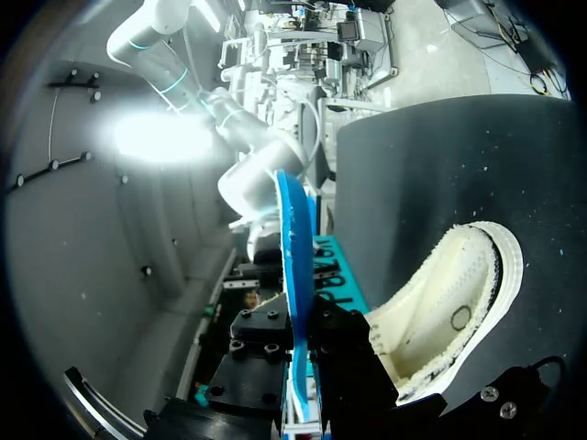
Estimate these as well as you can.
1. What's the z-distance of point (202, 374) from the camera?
8.3 feet
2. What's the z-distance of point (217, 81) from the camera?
11.8 feet
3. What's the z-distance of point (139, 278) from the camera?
7.6 feet
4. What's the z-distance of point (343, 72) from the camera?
7.1 feet
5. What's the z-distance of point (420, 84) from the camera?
2.8 feet
